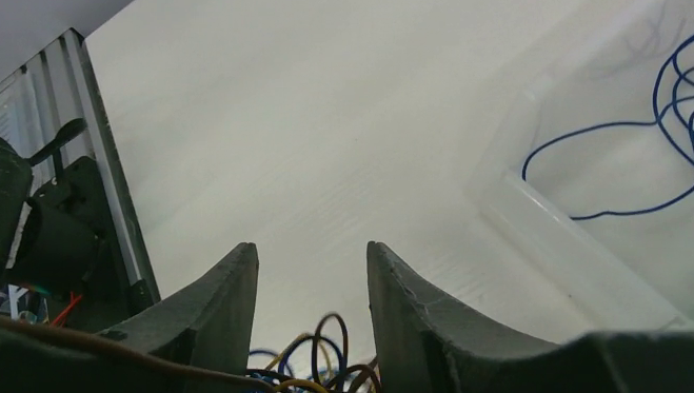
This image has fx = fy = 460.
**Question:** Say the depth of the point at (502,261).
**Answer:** 0.259 m

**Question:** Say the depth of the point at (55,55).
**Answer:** 0.502 m

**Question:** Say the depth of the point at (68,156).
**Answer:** 0.412 m

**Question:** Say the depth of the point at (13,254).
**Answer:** 0.286 m

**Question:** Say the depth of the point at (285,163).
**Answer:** 0.334 m

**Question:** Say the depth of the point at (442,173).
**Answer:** 0.292 m

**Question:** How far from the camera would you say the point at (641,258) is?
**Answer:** 0.238 m

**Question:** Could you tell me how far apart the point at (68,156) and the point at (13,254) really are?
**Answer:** 0.153 m

